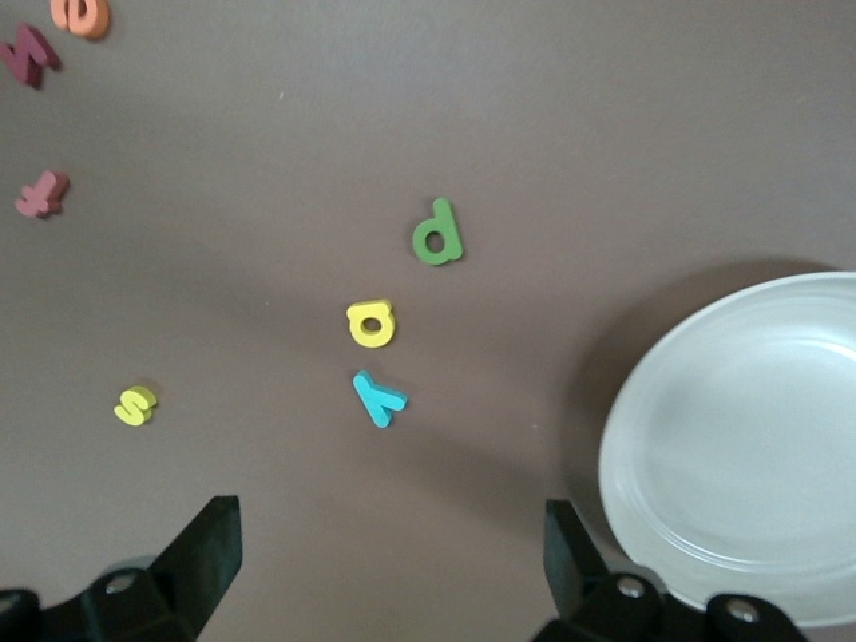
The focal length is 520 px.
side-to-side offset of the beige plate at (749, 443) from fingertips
185 millimeters to the right, more or less.
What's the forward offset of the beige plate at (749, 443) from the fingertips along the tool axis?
Estimated 113 millimeters.
